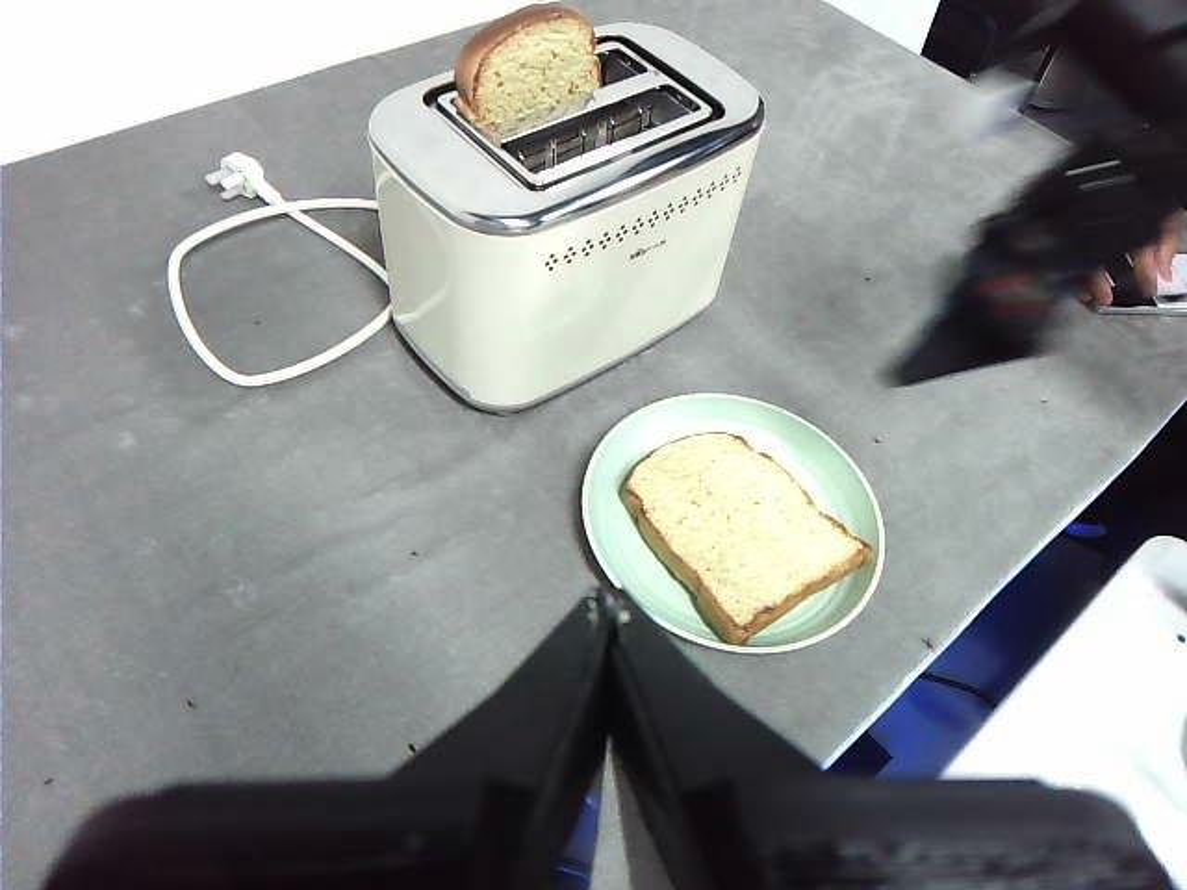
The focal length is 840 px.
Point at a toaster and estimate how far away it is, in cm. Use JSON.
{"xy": [559, 260], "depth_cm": 49.5}
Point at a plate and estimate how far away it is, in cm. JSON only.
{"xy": [622, 455], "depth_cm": 58.7}
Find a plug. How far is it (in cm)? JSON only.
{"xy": [238, 177], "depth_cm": 70.6}
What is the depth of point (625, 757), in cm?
10.4
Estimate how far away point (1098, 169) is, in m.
0.403
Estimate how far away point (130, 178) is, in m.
0.723
